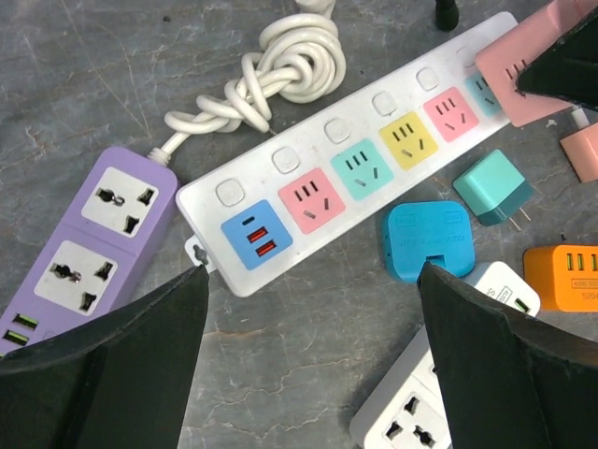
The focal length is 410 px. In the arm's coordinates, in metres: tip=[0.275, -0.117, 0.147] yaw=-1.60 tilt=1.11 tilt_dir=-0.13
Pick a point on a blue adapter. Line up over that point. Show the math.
Blue adapter: at (428, 236)
Where the gripper would land: (278, 294)
Offset right in the image ≈ 0.105 m
Offset up in the image ≈ 0.041 m
Image right, in the arm's axes = (cos(yaw), sin(yaw)) = (cos(-1.60), sin(-1.60)) = (-0.029, -1.000)
Image up, in the arm's axes = (-sin(yaw), cos(yaw)) = (1.000, -0.029)
Move = offset right · image right + offset up · image up = 0.105 · (-0.029, -1.000) + 0.041 · (1.000, -0.029) = (0.038, -0.106) m
Target = tip + move = (0.275, -0.117) + (0.038, -0.106) = (0.313, -0.223) m
Length of the move = √(0.038² + (-0.106)²) = 0.113 m
Lined up before the move (within 0.02 m)? 0.113 ≥ 0.02, so no
